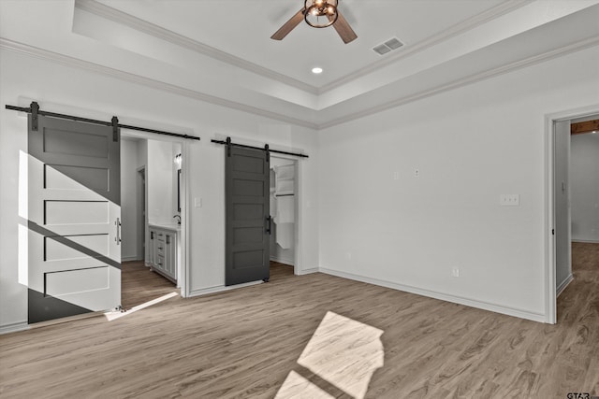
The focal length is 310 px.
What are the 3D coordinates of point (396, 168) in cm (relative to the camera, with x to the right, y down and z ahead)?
(145, -46, 466)

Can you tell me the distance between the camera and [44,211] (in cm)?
321

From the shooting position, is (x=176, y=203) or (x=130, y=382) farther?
(x=176, y=203)

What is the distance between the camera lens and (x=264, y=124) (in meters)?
5.09

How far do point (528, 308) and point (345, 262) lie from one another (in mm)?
2637

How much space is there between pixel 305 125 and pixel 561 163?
4008 millimetres

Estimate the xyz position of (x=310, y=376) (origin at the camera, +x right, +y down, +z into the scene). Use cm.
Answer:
(8, 128, 225)

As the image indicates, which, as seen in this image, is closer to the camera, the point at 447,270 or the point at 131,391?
the point at 131,391

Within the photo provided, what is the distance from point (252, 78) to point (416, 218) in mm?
2968

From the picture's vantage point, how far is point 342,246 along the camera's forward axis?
18.0 ft

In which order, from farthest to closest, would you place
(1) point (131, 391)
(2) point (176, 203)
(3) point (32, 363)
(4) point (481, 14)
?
(2) point (176, 203), (4) point (481, 14), (3) point (32, 363), (1) point (131, 391)

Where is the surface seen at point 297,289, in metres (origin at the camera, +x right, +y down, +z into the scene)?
(-0.04, 1.34, 4.66)

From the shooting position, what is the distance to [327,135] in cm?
576

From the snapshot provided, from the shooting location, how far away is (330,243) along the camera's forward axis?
5684 millimetres

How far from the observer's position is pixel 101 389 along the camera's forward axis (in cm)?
209

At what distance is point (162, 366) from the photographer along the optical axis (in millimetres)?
2379

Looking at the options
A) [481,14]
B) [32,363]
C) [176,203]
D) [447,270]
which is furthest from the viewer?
[176,203]

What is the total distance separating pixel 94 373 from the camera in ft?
7.54

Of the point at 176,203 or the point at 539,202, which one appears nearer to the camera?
the point at 539,202

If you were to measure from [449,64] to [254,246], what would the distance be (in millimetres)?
3583

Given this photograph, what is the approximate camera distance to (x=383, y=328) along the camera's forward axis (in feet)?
10.2

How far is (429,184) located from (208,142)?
3147 millimetres

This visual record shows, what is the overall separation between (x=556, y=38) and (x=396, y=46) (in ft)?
4.92
